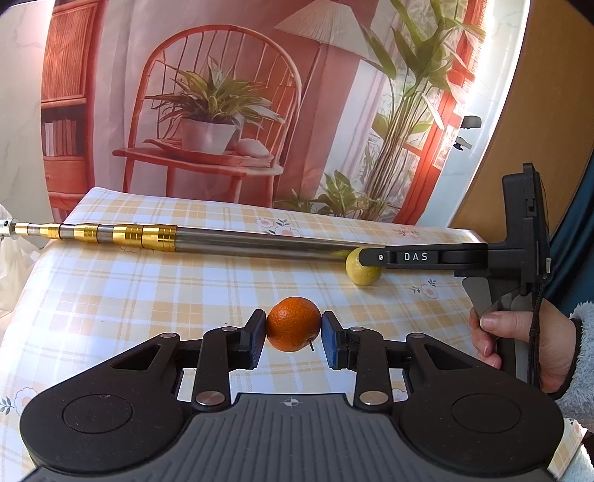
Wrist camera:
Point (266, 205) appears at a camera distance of 783mm.
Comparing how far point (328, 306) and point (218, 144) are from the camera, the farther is point (218, 144).
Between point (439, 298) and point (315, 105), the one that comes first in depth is point (439, 298).
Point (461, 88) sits 609mm from the camera.
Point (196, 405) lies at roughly 57mm from the camera.
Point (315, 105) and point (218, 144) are 261mm apart.
